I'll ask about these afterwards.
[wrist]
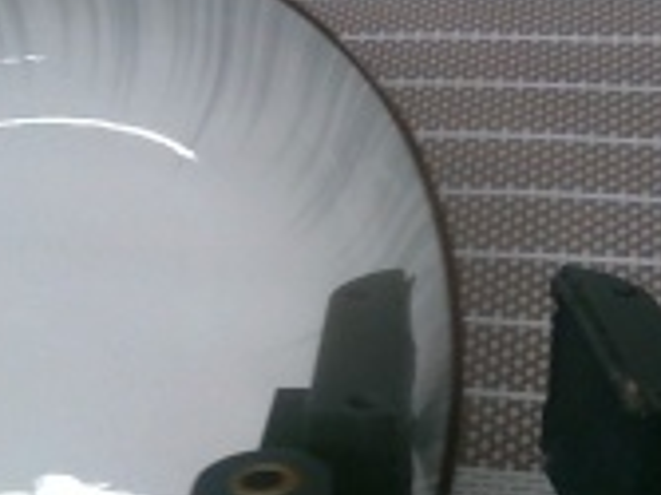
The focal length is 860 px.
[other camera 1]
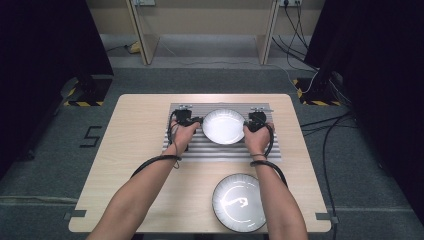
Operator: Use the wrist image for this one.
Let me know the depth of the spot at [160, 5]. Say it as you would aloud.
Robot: One hundred sixty-two millimetres.
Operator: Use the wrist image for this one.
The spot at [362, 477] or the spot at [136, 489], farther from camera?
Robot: The spot at [136, 489].
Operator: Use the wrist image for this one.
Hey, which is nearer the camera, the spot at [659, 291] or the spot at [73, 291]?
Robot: The spot at [659, 291].
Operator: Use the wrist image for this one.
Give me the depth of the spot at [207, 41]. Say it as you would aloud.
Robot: One hundred sixty millimetres.
